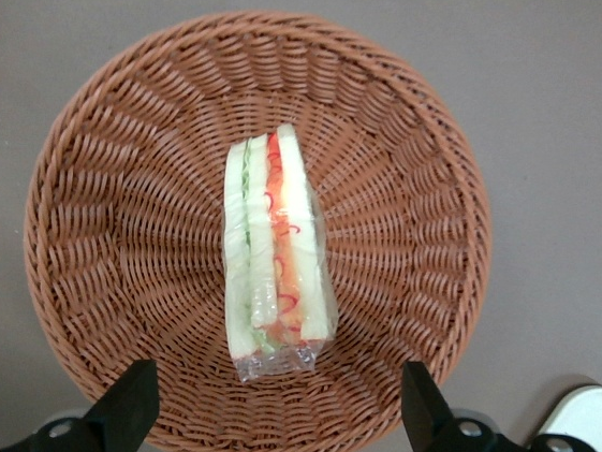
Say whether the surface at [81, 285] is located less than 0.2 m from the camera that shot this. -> Nope.
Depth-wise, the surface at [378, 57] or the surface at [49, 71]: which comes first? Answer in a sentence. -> I'd say the surface at [378, 57].
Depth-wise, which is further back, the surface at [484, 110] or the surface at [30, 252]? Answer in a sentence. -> The surface at [484, 110] sits farther back.
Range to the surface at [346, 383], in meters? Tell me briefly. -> Estimated at 0.297 m.
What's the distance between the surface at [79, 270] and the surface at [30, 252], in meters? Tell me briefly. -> Just about 0.031 m.
